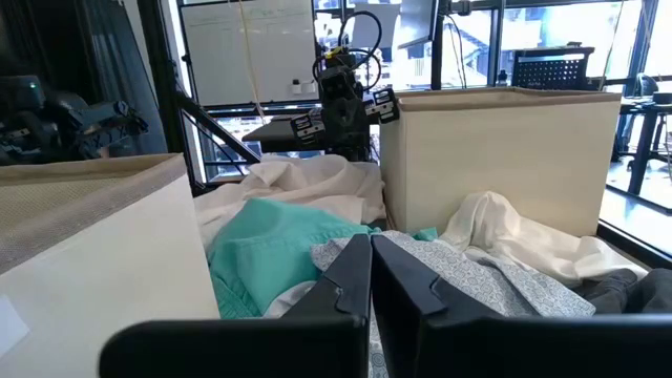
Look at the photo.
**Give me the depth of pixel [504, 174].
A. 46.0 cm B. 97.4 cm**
A

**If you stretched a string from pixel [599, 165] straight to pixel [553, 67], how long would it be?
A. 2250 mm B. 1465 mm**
A

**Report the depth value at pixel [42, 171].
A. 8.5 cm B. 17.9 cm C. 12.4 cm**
B

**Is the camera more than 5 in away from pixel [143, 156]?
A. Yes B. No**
A

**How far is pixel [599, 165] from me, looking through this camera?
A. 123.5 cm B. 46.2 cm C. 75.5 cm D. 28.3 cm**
B

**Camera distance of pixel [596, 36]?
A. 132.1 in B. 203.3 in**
A

